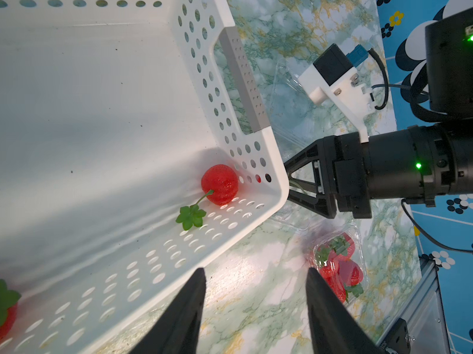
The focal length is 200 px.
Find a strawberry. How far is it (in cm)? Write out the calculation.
Pixel: (220, 180)
Edge pixels: (207, 171), (233, 197)
Size in the image = sqrt((233 - 207)**2 + (197 - 171)**2) = 37 px
Real size ~ 3.9 cm
Depth = focal length * real size / size in the image = 200 * 3.9 / 37 = 21.1 cm
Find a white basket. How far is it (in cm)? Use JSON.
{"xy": [93, 130], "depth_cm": 17.2}
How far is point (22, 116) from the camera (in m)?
0.15
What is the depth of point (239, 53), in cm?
16.4
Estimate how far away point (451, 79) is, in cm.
13.4
